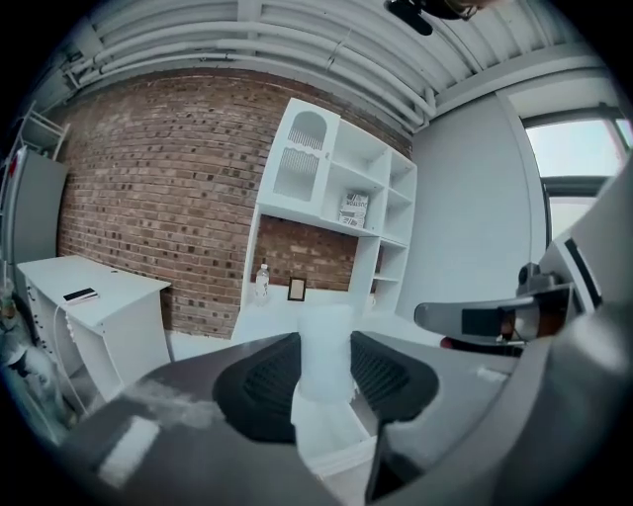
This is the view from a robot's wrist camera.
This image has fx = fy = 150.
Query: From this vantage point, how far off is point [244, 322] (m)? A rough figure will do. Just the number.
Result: 0.54
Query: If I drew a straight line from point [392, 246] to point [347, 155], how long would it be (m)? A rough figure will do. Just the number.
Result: 0.74
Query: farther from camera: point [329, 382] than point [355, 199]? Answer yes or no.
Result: No.
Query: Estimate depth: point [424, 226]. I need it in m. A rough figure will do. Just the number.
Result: 1.15
